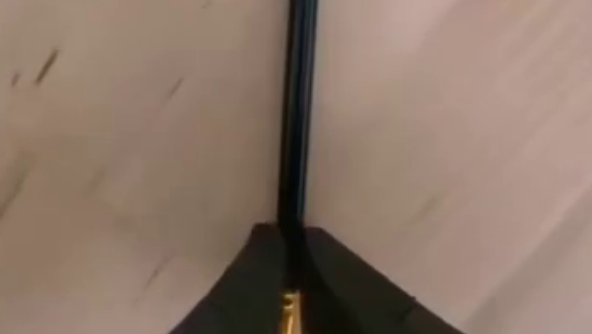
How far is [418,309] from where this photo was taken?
7.4cm

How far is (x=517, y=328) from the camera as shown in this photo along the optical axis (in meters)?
0.115

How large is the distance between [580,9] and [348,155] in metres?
0.047

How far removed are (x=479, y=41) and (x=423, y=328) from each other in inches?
2.12

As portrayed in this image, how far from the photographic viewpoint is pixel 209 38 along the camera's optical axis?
0.305ft

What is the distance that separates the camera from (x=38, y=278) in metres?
0.098

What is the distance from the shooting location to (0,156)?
92mm

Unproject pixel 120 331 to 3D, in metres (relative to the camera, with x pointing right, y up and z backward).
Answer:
(-0.034, -0.032, -0.103)

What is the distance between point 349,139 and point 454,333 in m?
0.042

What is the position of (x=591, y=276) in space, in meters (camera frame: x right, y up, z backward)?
(0.058, -0.022, -0.114)

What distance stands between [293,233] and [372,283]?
0.080 feet

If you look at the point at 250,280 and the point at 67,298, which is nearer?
the point at 250,280

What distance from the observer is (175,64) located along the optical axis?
0.093 m

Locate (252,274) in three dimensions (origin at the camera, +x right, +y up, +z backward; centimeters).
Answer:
(-0.7, -1.6, -8.2)

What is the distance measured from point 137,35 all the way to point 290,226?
0.043 m

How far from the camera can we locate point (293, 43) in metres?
0.095

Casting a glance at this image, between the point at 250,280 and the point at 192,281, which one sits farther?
the point at 192,281

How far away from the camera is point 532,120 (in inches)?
4.11

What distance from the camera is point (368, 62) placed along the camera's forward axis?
0.320 ft
